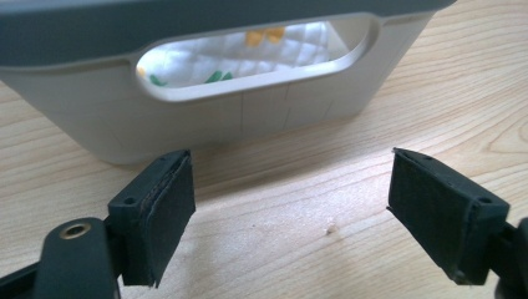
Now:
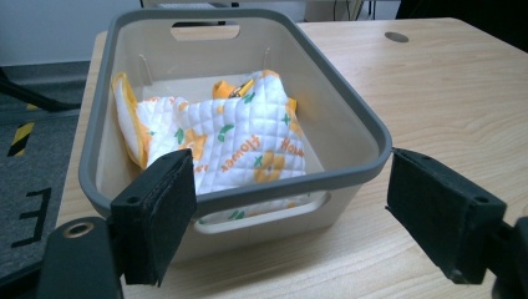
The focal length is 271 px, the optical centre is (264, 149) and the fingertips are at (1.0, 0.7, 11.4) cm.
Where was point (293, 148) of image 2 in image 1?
out of view
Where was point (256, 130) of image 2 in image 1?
out of view
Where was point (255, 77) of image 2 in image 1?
out of view
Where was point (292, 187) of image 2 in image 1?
[317, 3]
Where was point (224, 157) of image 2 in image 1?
out of view
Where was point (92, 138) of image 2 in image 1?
out of view
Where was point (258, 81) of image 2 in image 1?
out of view
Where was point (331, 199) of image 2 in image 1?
[376, 46]
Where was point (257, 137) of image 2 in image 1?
out of view
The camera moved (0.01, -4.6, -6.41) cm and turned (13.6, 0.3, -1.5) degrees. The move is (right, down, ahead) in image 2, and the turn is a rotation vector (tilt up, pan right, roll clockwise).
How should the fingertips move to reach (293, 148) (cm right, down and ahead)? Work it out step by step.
Match in image 1: out of view, so can't triangulate
Depth by eye ≈ 19.9 cm
Right of the camera = (x - centre x) · depth / focal length = (293 - 264) · 19.9 / 271 = 2.1 cm
Down from the camera = (y - centre y) · depth / focal length = (148 - 149) · 19.9 / 271 = -0.1 cm
From the fingertips = (right, down, depth) - fingertips = (2.1, -0.1, 19.9) - (1.0, 0.7, 11.4) = (1.1, -0.8, 8.5) cm
Between the fingers? no
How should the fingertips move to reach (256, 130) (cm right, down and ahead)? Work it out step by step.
Match in image 1: out of view, so can't triangulate
Depth by eye ≈ 18.2 cm
Right of the camera = (x - centre x) · depth / focal length = (256 - 264) · 18.2 / 271 = -0.5 cm
Down from the camera = (y - centre y) · depth / focal length = (130 - 149) · 18.2 / 271 = -1.3 cm
From the fingertips = (right, down, depth) - fingertips = (-0.5, -1.3, 18.2) - (1.0, 0.7, 11.4) = (-1.5, -2.0, 6.8) cm
Between the fingers? no
